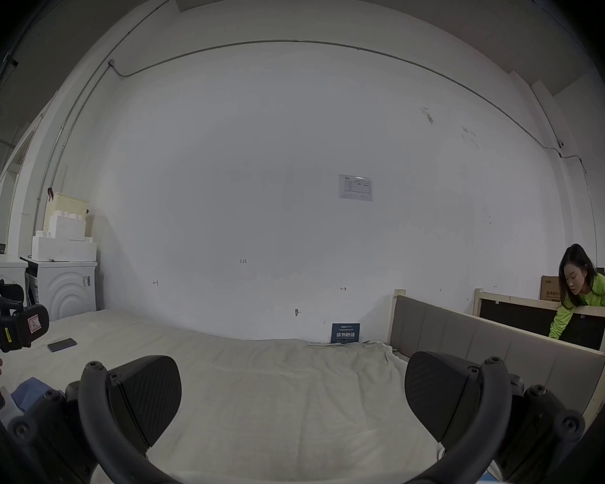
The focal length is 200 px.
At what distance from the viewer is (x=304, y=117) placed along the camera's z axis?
1.294m

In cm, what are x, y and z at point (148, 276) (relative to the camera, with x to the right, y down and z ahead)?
(-107.3, 22.4, 113.8)

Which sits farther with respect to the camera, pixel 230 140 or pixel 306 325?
pixel 230 140

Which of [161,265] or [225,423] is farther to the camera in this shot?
[161,265]

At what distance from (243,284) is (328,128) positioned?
3.913ft

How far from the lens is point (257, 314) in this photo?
3.763 ft

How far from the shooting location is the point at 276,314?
115.3 cm

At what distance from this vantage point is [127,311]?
109.6cm

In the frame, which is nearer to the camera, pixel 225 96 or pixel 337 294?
pixel 337 294

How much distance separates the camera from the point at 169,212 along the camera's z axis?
1.189 metres

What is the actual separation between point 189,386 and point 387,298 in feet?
3.831

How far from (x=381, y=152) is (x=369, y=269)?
821mm

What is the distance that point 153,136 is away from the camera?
1.236 m

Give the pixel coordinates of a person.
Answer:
(583, 299)

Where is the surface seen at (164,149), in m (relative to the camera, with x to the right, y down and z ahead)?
(-1.052, -0.737, 1.229)

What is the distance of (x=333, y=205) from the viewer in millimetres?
1238

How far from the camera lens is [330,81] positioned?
4.425ft

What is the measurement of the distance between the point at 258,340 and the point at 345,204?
0.982 metres
